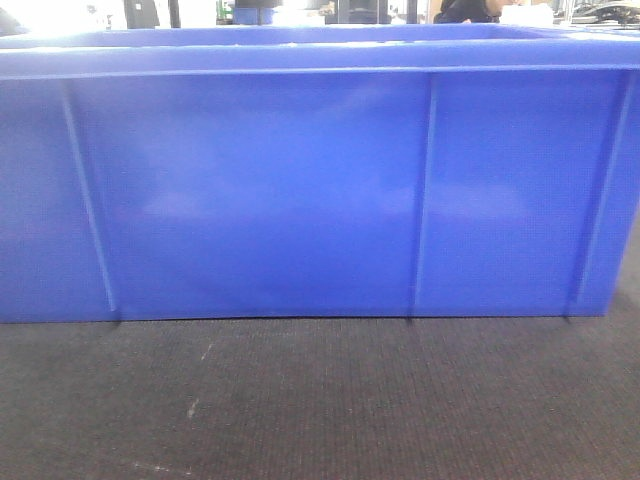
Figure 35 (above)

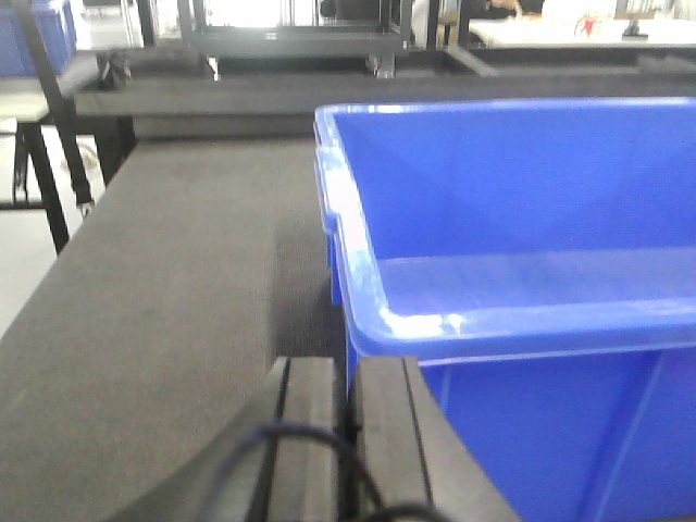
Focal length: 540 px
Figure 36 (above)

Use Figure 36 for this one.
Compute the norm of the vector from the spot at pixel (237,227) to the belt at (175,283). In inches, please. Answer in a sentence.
They're about 5.2 inches apart.
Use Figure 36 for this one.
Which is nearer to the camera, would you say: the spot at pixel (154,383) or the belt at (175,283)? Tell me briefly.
The spot at pixel (154,383).
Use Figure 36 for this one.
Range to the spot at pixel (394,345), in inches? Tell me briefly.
Maybe 8.4 inches.
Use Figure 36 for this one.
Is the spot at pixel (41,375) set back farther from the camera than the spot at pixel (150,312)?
nope
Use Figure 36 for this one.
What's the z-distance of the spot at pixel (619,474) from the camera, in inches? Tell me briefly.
11.1 inches.
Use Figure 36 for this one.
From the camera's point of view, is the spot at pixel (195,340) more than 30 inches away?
nope
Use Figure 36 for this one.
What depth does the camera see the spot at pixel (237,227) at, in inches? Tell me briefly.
Depth: 26.3 inches.
